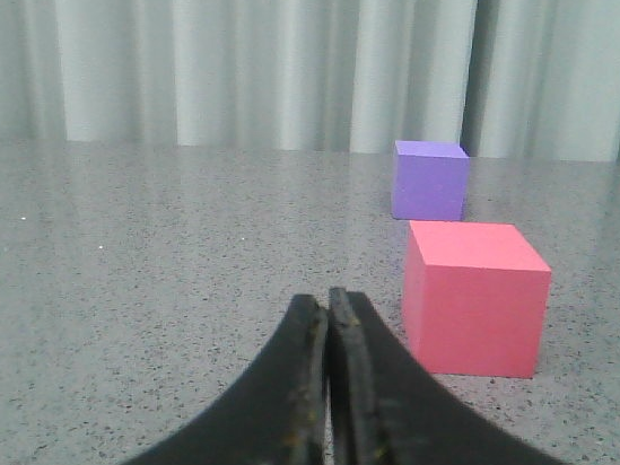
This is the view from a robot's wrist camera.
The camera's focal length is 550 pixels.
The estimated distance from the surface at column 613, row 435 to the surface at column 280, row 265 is 227 millimeters.
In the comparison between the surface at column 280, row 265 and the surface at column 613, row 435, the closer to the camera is the surface at column 613, row 435.
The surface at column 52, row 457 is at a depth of 231 millimeters.
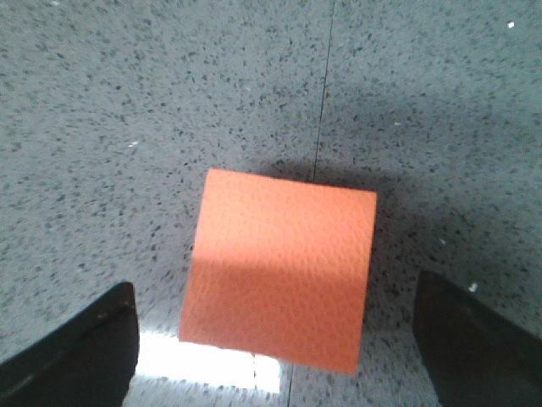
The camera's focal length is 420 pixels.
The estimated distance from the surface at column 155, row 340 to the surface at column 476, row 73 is 207 millimeters.
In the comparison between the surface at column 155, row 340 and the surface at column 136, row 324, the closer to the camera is the surface at column 136, row 324.
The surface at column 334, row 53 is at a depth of 220 millimeters.
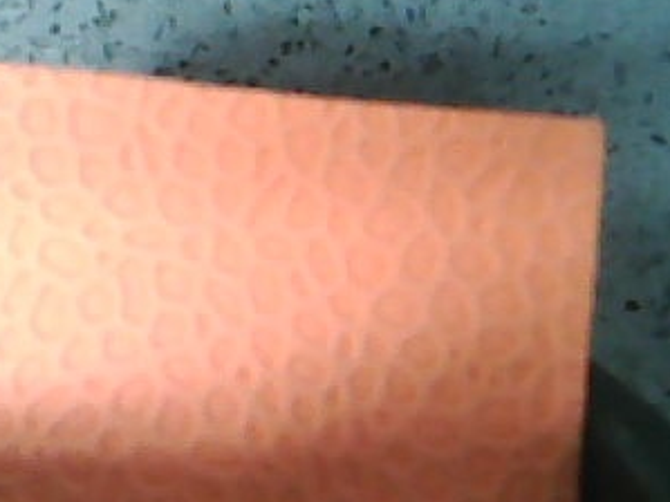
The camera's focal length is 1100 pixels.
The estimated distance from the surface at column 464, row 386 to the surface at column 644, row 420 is 14 millimeters.
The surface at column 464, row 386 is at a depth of 94 millimeters.
